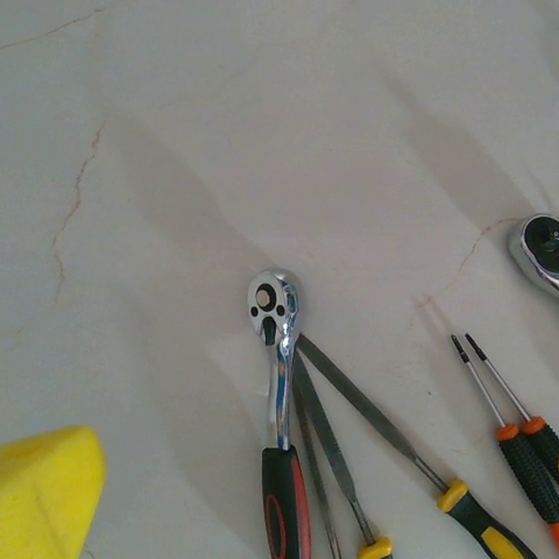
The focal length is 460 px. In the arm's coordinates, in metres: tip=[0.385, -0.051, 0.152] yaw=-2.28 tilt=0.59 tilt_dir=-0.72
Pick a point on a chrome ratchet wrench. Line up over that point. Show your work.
Chrome ratchet wrench: at (544, 247)
Going straight down, the gripper lands at: (329, 389)
Offset right in the image ≈ 0.103 m
Offset up in the image ≈ 0.066 m
Image right, in the arm's axes = (cos(yaw), sin(yaw)) = (cos(-2.28), sin(-2.28)) = (-0.651, -0.759)
Image up, in the arm's axes = (-sin(yaw), cos(yaw)) = (0.759, -0.651)
Move = offset right × image right + offset up × image up = 0.103 × (-0.651, -0.759) + 0.066 × (0.759, -0.651) = (-0.017, -0.121) m
Goal = tip + move = (0.385, -0.051) + (-0.017, -0.121) = (0.368, -0.172) m
Length of the move = √((-0.017)² + (-0.121)²) = 0.122 m
Lined up already (within 0.02 m)? 0.122 ≥ 0.02, so no
